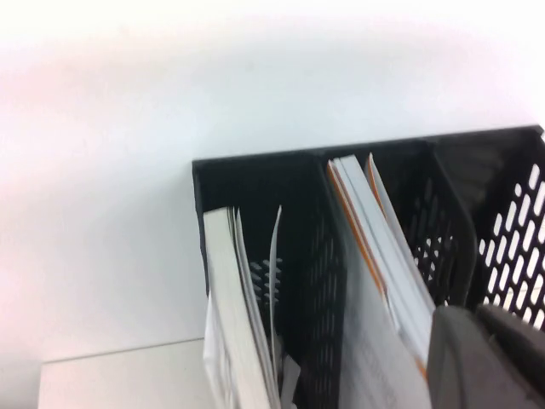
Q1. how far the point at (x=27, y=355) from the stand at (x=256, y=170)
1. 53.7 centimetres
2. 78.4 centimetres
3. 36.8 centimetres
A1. 3. 36.8 centimetres

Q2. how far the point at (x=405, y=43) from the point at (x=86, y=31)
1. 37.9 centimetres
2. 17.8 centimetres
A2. 2. 17.8 centimetres

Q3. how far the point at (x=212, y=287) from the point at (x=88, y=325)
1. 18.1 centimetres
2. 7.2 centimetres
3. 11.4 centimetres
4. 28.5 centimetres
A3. 4. 28.5 centimetres

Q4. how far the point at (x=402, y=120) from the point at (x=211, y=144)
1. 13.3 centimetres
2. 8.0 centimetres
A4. 1. 13.3 centimetres

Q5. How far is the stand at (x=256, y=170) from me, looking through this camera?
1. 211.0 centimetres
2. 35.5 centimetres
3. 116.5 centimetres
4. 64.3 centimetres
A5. 2. 35.5 centimetres

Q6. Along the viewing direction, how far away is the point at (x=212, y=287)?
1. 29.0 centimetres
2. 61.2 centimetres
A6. 1. 29.0 centimetres

